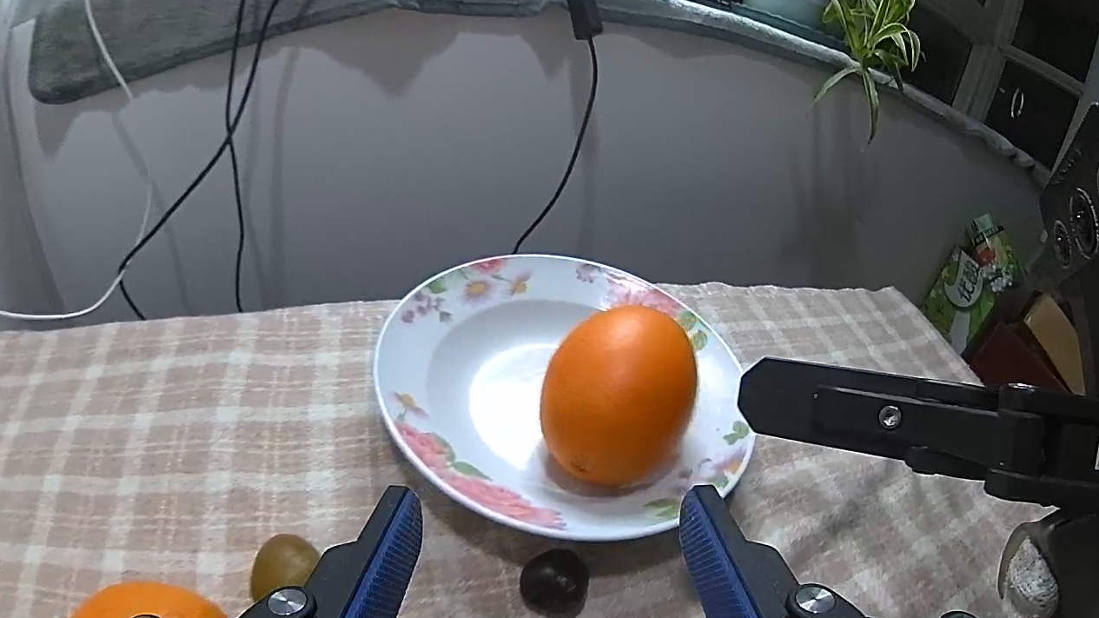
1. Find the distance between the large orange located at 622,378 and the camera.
Approximately 7.5 inches
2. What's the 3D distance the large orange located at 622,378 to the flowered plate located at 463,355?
Approximately 3.9 inches
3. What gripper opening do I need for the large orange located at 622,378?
Approximately 2.3 inches
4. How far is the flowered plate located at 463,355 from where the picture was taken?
Approximately 10.3 inches
